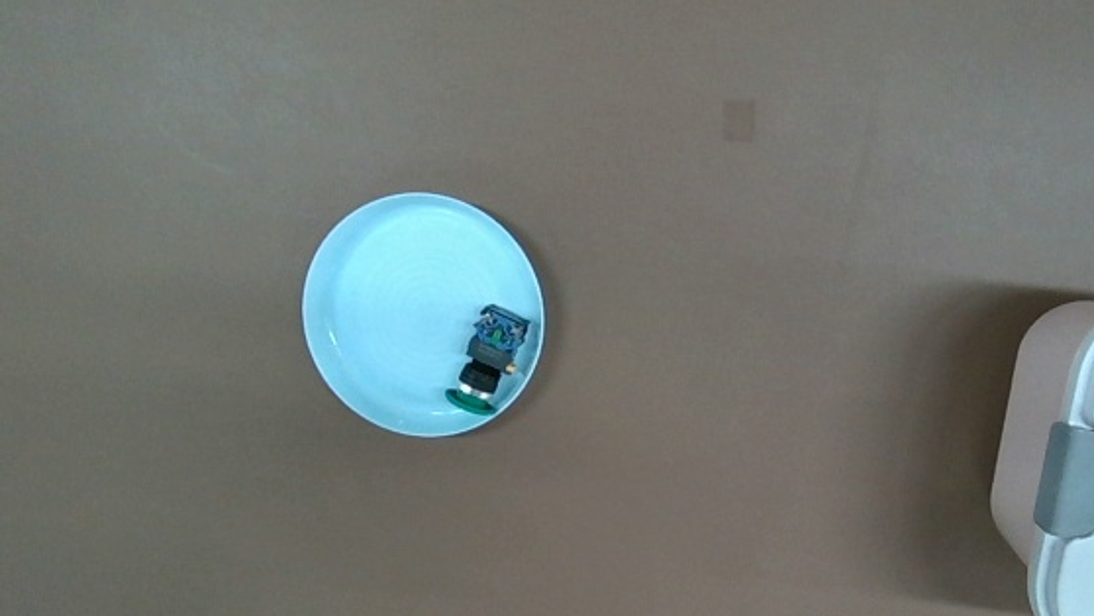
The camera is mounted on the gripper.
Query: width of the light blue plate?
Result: 18.6 centimeters
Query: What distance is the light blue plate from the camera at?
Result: Estimated at 58.5 centimeters.
